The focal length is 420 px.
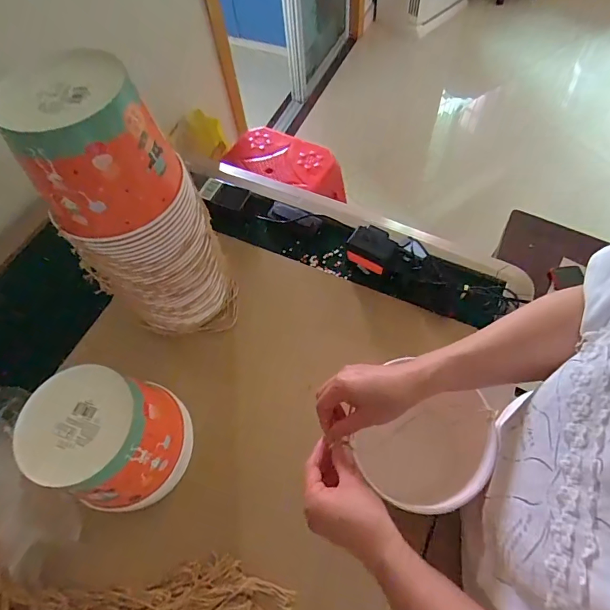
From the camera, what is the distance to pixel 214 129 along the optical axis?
4.137 ft

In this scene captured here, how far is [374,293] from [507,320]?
0.298 metres

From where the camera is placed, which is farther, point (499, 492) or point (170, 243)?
point (170, 243)

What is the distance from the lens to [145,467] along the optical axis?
0.506 m

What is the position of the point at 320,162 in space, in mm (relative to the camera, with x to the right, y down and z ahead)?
(41, -376, 1070)

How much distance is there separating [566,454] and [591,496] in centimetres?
3.8

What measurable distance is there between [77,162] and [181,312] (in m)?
0.292

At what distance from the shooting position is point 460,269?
69.8 cm

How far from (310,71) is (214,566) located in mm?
2357

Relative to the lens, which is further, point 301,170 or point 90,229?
point 301,170

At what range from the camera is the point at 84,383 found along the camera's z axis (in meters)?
0.492

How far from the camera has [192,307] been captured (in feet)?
2.138

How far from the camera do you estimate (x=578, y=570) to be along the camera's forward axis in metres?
0.274

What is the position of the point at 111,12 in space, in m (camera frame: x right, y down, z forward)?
(-0.561, -0.849, 1.164)

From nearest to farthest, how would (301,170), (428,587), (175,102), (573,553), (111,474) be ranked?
(573,553) → (428,587) → (111,474) → (301,170) → (175,102)

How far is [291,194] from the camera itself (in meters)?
0.814

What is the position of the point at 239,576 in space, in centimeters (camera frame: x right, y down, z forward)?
(-8.0, 32.8, 52.6)

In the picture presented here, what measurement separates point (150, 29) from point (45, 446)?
1246mm

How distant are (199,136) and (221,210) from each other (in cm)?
57.9

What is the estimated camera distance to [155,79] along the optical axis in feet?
4.261

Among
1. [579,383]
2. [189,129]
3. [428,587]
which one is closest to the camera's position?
[579,383]

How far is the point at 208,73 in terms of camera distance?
134.9 centimetres

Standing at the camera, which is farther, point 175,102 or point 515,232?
point 175,102
